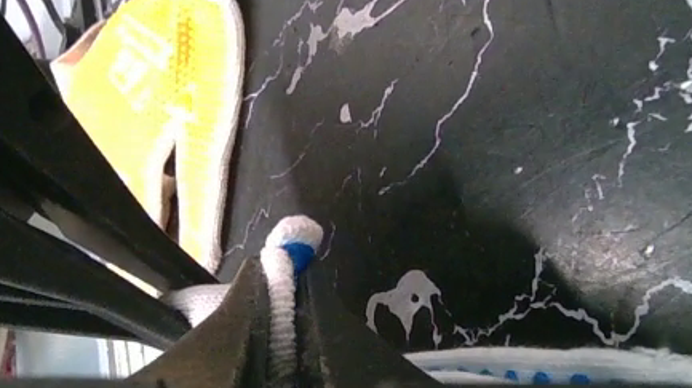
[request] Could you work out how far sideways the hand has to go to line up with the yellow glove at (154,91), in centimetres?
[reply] Approximately 5.9cm to the left.
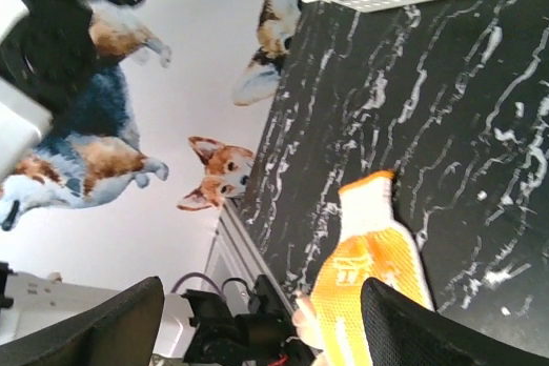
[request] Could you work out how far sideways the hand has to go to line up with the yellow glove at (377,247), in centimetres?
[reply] Approximately 11.0cm to the right.
